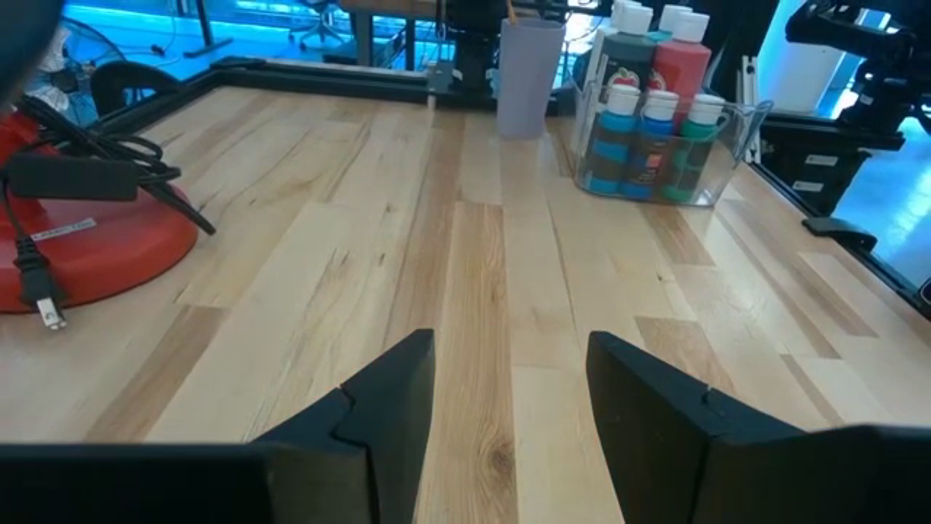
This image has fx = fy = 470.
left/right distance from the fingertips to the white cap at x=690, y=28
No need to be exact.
right: 0.19 meters

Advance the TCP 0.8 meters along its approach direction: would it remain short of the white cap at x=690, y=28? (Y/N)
N

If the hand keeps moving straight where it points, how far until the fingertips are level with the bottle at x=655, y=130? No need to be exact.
around 0.36 meters

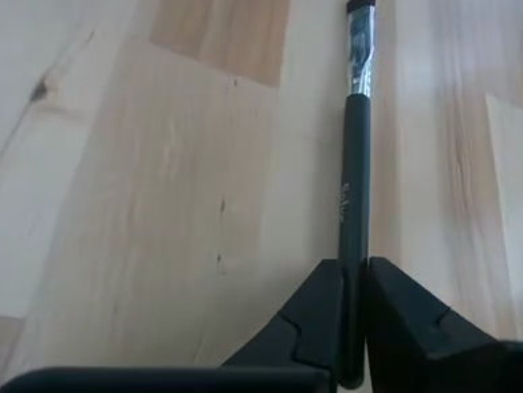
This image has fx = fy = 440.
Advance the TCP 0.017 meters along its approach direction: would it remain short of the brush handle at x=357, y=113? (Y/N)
Y

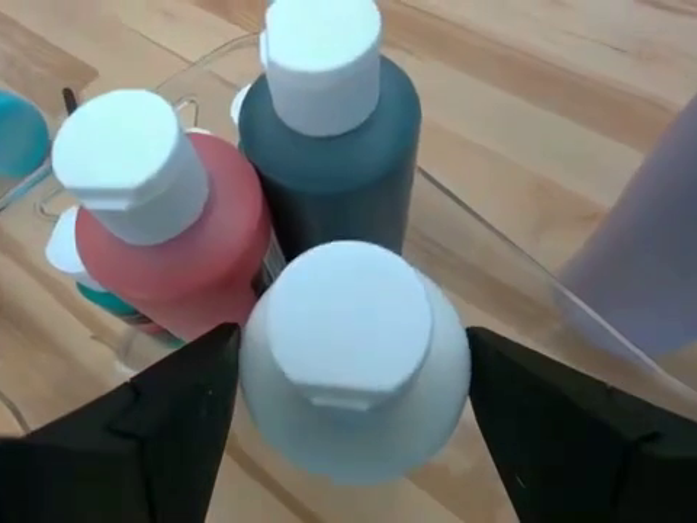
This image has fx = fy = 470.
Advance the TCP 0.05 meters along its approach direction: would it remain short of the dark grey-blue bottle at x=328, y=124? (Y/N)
N

